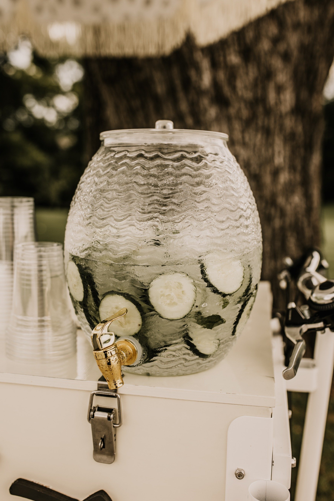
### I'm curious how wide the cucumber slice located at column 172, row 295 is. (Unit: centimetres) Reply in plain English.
Something like 4.9 cm.

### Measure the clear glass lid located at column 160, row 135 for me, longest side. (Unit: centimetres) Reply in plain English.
Somewhere around 14.2 cm.

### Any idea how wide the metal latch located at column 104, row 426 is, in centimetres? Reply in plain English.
Approximately 3.3 cm.

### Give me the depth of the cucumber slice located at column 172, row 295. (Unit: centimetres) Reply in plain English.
Approximately 63.8 cm.

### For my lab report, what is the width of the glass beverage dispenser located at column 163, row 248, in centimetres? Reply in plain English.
roughly 21.4 cm

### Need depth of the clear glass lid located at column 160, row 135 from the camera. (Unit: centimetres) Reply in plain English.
Around 66.7 cm.

